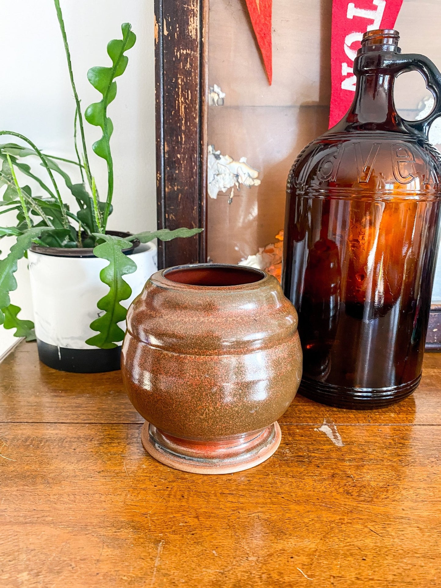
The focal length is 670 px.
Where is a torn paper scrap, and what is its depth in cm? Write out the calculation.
Location: (228, 173)
Edge pixels: (208, 169), (260, 180)
Apparent size = √((260 - 208)² + (180 - 169)²) = 53 px
Physical size ≈ 5.0 cm
Distance from the camera = focal length × physical size / apparent size = 670 × 5.0 / 53 = 63.2 cm
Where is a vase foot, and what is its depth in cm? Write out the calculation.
Location: (211, 450)
Edge pixels: (146, 450), (276, 449)
Apparent size = √((276 - 146)² + (450 - 449)²) = 130 px
Physical size ≈ 9.4 cm
Distance from the camera = focal length × physical size / apparent size = 670 × 9.4 / 130 = 48.4 cm
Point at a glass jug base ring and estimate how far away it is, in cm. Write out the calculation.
Location: (355, 394)
Edge pixels: (298, 393), (409, 394)
Apparent size = √((409 - 298)² + (394 - 393)²) = 111 px
Physical size ≈ 9.1 cm
Distance from the camera = focal length × physical size / apparent size = 670 × 9.1 / 111 = 54.9 cm
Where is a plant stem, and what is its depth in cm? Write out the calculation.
Location: (106, 133)
Edge pixels: (104, 230), (129, 26)
Apparent size = √((129 - 104)² + (230 - 26)²) = 206 px
Physical size ≈ 17.8 cm
Distance from the camera = focal length × physical size / apparent size = 670 × 17.8 / 206 = 57.9 cm
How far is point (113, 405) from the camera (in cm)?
55.0
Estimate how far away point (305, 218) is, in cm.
54.5
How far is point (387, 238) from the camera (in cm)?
52.4
